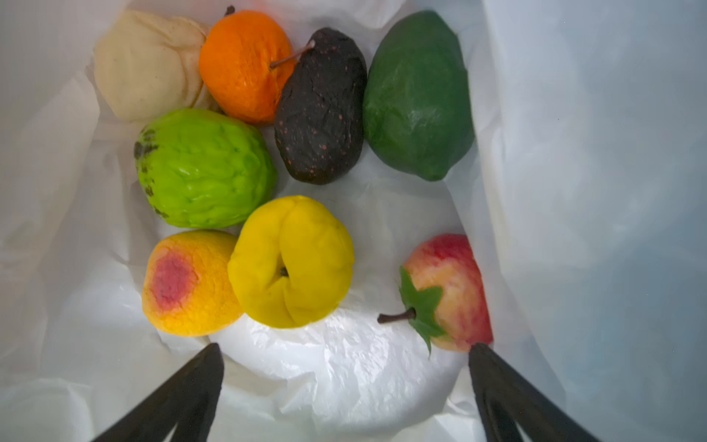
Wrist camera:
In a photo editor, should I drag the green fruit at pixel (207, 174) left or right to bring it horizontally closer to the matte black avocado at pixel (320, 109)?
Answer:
Right.
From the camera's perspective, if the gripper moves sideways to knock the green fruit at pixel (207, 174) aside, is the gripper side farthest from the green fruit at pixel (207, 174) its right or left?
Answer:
Right.
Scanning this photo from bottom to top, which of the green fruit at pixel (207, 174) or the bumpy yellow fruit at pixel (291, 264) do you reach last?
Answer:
The green fruit.
